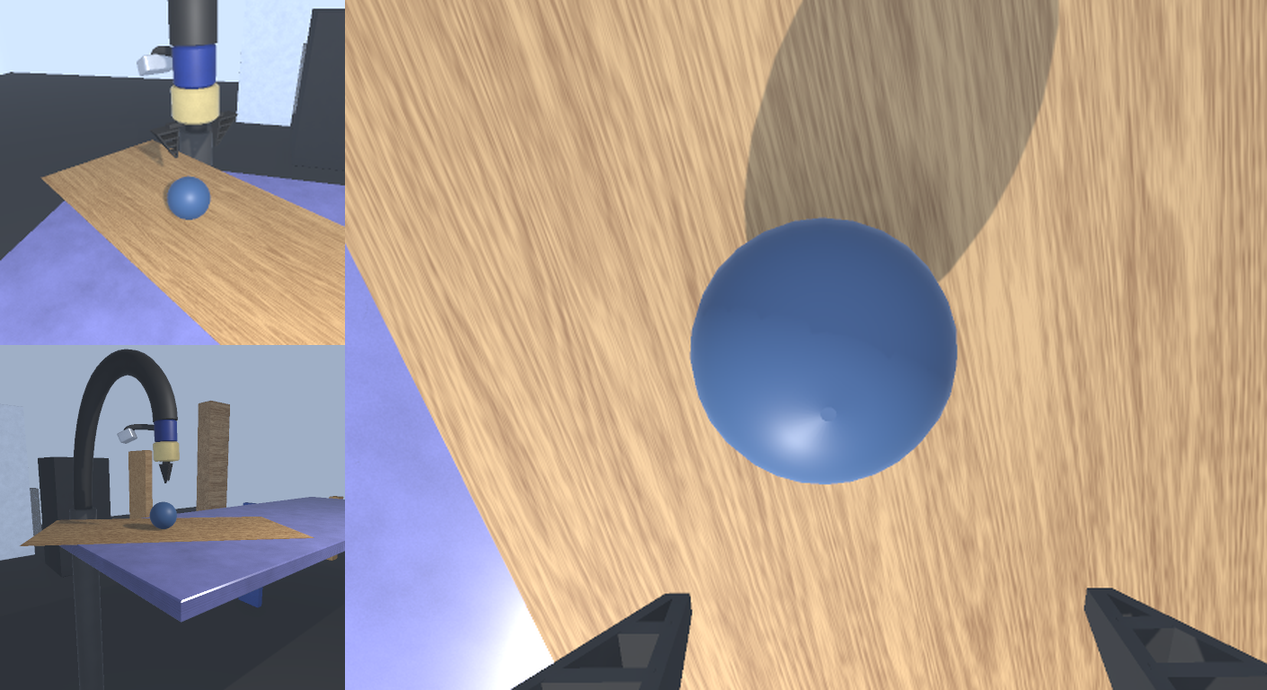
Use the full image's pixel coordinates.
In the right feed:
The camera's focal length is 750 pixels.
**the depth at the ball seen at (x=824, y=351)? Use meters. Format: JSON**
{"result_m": 0.170}

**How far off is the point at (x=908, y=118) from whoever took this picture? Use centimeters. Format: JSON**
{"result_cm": 21.6}

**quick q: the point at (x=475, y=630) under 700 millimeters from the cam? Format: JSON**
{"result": true}

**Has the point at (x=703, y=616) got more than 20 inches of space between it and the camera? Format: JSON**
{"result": false}

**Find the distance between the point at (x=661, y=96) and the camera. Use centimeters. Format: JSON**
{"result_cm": 21.3}

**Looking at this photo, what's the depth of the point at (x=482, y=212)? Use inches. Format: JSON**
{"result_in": 8.9}

